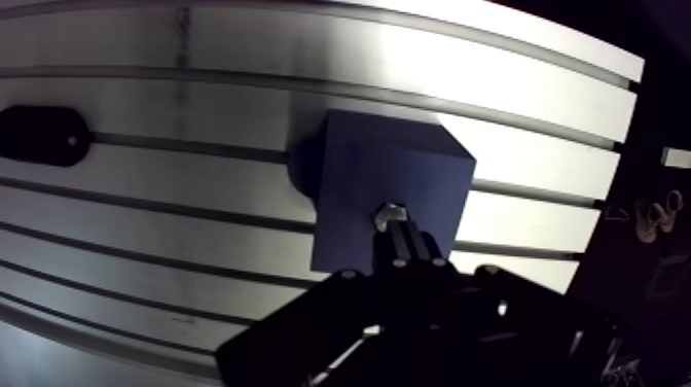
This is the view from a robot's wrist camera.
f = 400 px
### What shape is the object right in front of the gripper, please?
It is shaped like a cube.

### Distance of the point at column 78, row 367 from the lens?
Approximately 0.347m.

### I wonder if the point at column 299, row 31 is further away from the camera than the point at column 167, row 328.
No.

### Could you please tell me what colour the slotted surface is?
The slotted surface is silvery grey.

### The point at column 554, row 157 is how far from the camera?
Approximately 0.253m.

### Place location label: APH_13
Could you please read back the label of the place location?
APH_13

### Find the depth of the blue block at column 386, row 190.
Approximately 0.190m.

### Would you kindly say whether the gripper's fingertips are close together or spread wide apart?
Close together.

